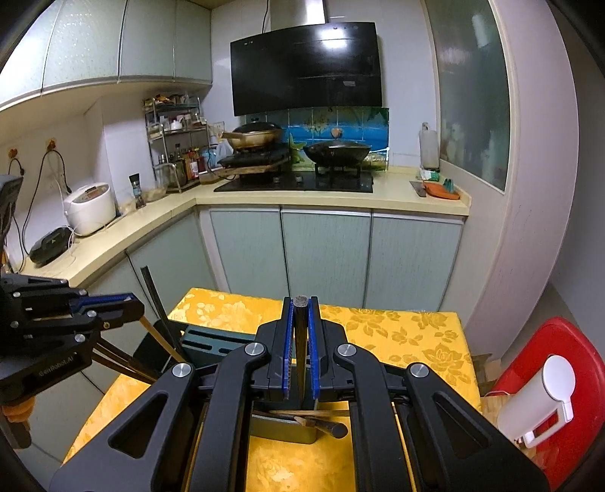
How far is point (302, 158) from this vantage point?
1.364 meters

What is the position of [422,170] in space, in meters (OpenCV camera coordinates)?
(0.666, -0.424, 1.091)

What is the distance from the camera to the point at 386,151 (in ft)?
3.946

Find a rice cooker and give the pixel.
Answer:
(90, 207)

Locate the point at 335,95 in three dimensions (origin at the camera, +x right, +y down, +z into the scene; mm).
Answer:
(182, -797, 1017)

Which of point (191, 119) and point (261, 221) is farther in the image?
point (191, 119)

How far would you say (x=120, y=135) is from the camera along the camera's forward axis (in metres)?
0.846

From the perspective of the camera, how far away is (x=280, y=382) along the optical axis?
6.5cm

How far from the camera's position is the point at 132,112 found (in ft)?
2.859

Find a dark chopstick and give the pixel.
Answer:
(301, 340)

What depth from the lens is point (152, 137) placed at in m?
1.024

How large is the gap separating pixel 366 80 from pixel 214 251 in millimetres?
1203

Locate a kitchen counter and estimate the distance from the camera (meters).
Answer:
(302,199), 0.892 meters

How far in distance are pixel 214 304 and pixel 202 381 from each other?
494mm

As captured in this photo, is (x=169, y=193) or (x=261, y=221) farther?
(x=169, y=193)

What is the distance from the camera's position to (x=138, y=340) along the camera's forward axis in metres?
0.722

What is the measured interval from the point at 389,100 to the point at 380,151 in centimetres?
32.1

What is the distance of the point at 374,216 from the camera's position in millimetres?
847

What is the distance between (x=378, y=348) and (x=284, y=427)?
0.246 meters

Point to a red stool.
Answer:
(556,338)

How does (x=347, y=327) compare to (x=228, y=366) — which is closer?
(x=228, y=366)
